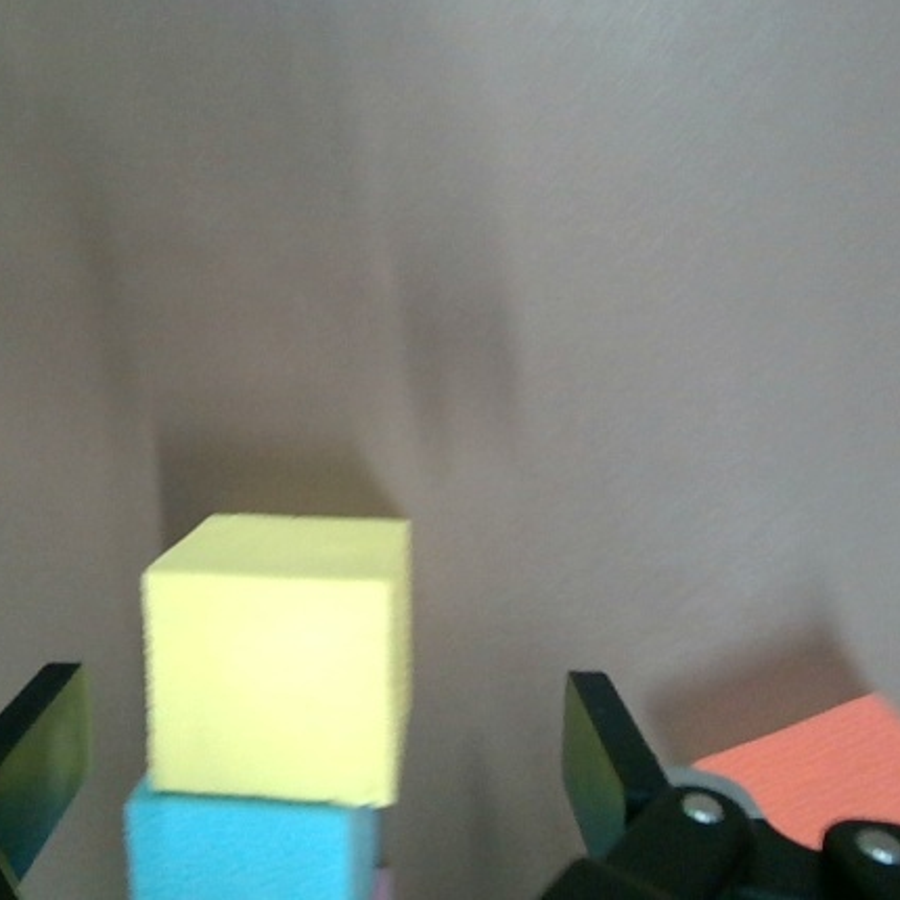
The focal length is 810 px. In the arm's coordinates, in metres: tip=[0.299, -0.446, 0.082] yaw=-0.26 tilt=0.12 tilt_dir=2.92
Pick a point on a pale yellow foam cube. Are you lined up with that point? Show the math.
Pale yellow foam cube: at (277, 616)
Where the gripper would land: (352, 650)
Error right in the picture ≈ -0.019 m
Error up in the picture ≈ 0.008 m
Picture right, in the arm's axes = (cos(yaw), sin(yaw)) = (cos(-0.26), sin(-0.26)) = (0.966, -0.257)
Picture up, in the arm's axes = (-sin(yaw), cos(yaw)) = (0.257, 0.966)
Move = error right · picture right + error up · picture up = -0.019 · (0.966, -0.257) + 0.008 · (0.257, 0.966) = (-0.016, 0.013) m
New position = tip + move = (0.299, -0.446) + (-0.016, 0.013) = (0.283, -0.433) m
Distance to move = √((-0.016)² + 0.013²) = 0.021 m
Lined up (within 0.02 m)? 0.021 ≥ 0.02, so no
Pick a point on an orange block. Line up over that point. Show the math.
Orange block: at (855, 762)
Where the gripper would land: (352, 650)
Error right in the picture ≈ 0.132 m
Error up in the picture ≈ -0.042 m
Picture right, in the arm's axes = (cos(yaw), sin(yaw)) = (cos(-0.26), sin(-0.26)) = (0.966, -0.257)
Picture up, in the arm's axes = (-sin(yaw), cos(yaw)) = (0.257, 0.966)
Move = error right · picture right + error up · picture up = 0.132 · (0.966, -0.257) + (-0.042) · (0.257, 0.966) = (0.117, -0.074) m
New position = tip + move = (0.299, -0.446) + (0.117, -0.074) = (0.416, -0.520) m
Distance to move = √(0.117² + (-0.074)²) = 0.138 m
Lined up before moving (within 0.02 m)? 0.138 ≥ 0.02, so no
